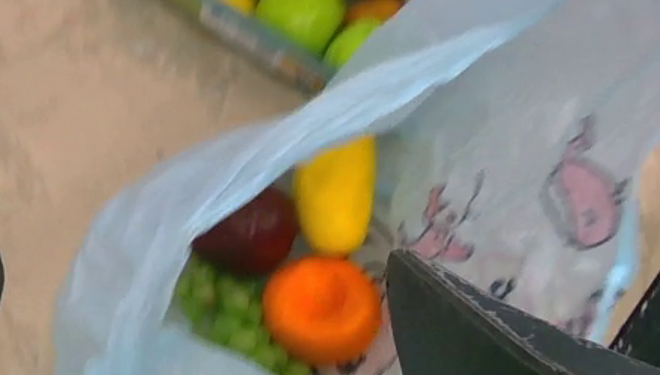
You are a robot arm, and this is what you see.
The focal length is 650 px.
### Which has the larger depth value, the spot at pixel (x=251, y=333) or the bag @ (x=542, y=91)?
spot at pixel (x=251, y=333)

### Which has the larger depth value, the spot at pixel (x=542, y=251) or the spot at pixel (x=68, y=183)?
spot at pixel (x=68, y=183)

### Which has the larger depth value, the spot at pixel (x=252, y=29) or the spot at pixel (x=370, y=5)?
spot at pixel (x=370, y=5)

### please estimate depth for the spot at pixel (x=198, y=53)
Give it in cm. Digits only.
57.6

### what is distance of the spot at pixel (x=308, y=18) to the camera
Give it in cm. Digits only.
53.2

### Estimate how far the spot at pixel (x=251, y=333) lies from the spot at pixel (x=198, y=53) in the physical scene. Give it in cm. Digits only.
26.3

### Estimate, in the real 3D scene, the distance from the bag @ (x=542, y=91) to the spot at pixel (x=252, y=29). Give it in cm. Digits only.
24.0

